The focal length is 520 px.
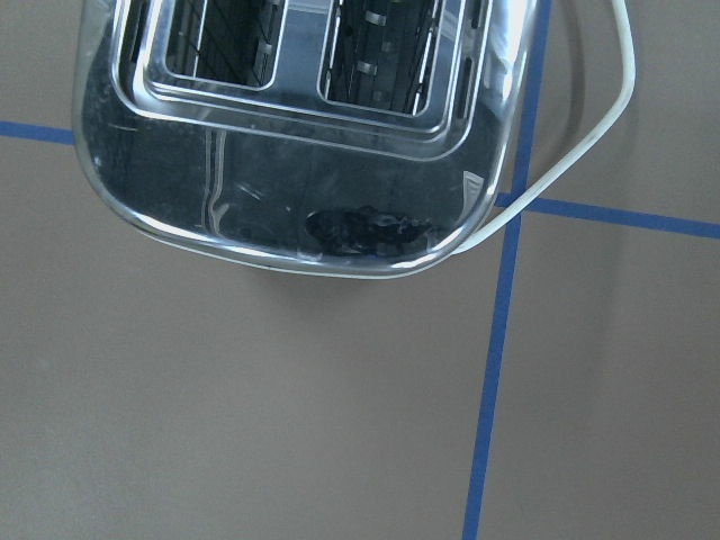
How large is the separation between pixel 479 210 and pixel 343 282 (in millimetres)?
190

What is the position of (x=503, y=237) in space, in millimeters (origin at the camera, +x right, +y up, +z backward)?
(99, 24, -359)

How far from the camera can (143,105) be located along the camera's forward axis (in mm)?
176

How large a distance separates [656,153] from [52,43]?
16.72 inches

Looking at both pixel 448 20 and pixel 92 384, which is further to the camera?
pixel 92 384

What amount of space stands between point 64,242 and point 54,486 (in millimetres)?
169

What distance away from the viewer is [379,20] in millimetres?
268

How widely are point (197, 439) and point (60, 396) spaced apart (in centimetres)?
9.9

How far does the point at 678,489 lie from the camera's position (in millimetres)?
359

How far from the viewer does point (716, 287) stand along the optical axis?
359mm

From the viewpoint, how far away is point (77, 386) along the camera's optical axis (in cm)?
35.9

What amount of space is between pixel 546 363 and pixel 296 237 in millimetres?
248

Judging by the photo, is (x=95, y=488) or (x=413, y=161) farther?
(x=95, y=488)

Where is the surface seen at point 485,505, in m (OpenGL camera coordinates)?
(0.086, -0.161, -0.359)

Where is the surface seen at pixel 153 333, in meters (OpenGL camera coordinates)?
(-0.142, -0.042, -0.359)

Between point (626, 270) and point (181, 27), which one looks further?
point (626, 270)

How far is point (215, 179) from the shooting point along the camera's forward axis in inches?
6.90

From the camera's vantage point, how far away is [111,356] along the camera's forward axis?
359 millimetres

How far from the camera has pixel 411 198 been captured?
0.176m

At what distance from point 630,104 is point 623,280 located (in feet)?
0.400

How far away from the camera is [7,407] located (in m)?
0.359
